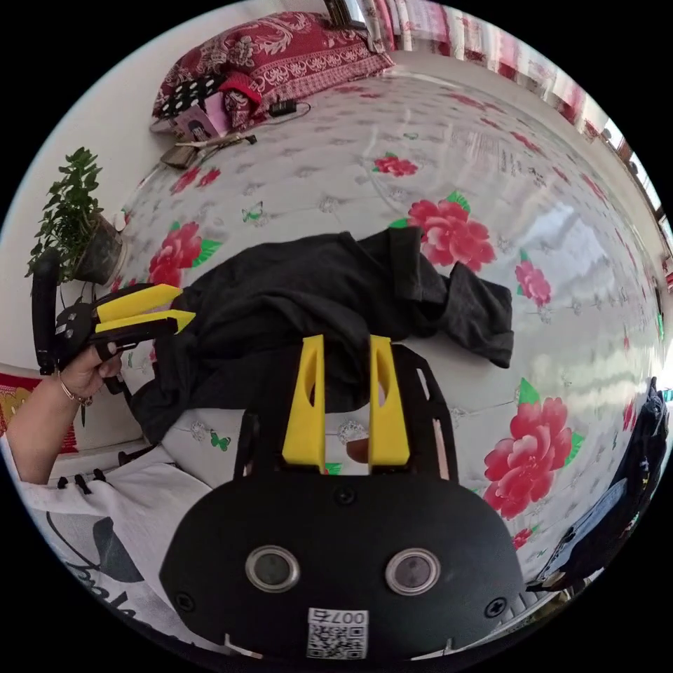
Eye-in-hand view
Prompt: What's the camera depth reading for the spot at pixel (255, 177)?
Response: 34.6 cm, roughly.

Prompt: Determine whether the spot at pixel (499, 401) is positioned farther from the camera than the spot at pixel (195, 477).
Response: no

Prompt: Distance of the spot at pixel (456, 422) relative to the spot at pixel (479, 404)?
Response: I get 4.1 cm.

